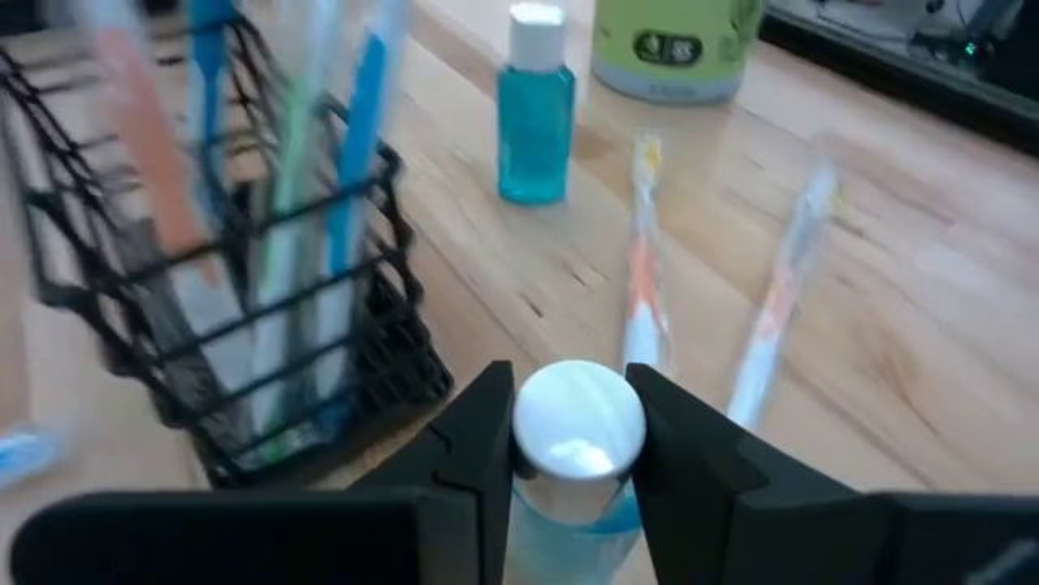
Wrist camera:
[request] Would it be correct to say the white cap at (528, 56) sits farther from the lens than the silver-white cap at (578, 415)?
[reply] Yes
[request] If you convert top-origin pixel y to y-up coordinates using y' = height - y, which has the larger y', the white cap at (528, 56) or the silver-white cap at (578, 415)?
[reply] The white cap
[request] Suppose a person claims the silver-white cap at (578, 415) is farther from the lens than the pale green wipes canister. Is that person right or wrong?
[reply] Wrong
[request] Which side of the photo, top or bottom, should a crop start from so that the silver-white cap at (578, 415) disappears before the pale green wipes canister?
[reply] Bottom
